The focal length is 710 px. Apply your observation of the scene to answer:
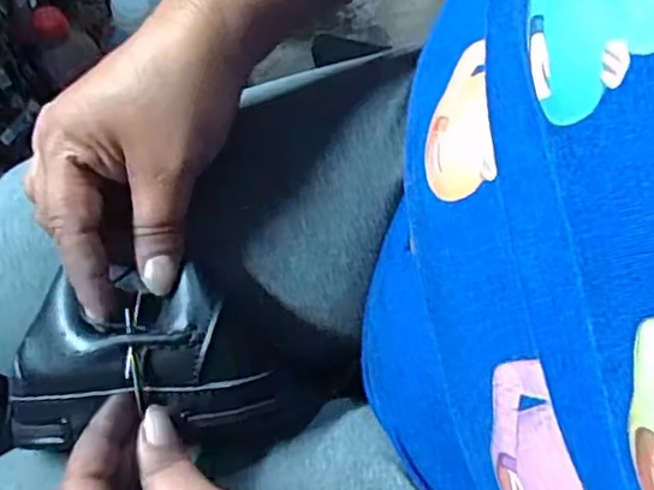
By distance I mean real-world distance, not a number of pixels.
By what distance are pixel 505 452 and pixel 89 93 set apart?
19.9 centimetres

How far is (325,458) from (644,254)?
19.2cm

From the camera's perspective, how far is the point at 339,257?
330 mm

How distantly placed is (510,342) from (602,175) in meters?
0.06

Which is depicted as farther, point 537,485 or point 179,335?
point 179,335

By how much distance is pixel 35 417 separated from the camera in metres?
0.29

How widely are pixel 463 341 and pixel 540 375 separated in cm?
3.0

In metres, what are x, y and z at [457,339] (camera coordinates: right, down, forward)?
(0.041, 0.030, 0.228)

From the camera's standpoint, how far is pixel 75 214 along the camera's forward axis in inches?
10.94

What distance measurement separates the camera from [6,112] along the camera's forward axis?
29.61 inches

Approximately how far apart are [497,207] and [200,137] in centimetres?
13.0

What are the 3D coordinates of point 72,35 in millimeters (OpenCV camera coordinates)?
(-249, -206, 686)

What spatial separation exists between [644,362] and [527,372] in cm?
5.0

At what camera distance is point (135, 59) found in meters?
0.28

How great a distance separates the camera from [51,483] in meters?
0.29

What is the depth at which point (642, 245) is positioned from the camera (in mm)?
153

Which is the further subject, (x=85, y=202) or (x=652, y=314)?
(x=85, y=202)

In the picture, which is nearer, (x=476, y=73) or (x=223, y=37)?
(x=476, y=73)

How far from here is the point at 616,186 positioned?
0.520 ft

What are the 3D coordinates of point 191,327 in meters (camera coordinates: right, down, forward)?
(-0.055, 0.034, 0.289)

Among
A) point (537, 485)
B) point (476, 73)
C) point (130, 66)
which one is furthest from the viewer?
point (130, 66)

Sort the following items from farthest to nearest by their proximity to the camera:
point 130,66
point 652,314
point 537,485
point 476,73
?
point 130,66, point 476,73, point 537,485, point 652,314

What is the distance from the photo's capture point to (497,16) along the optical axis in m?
0.21
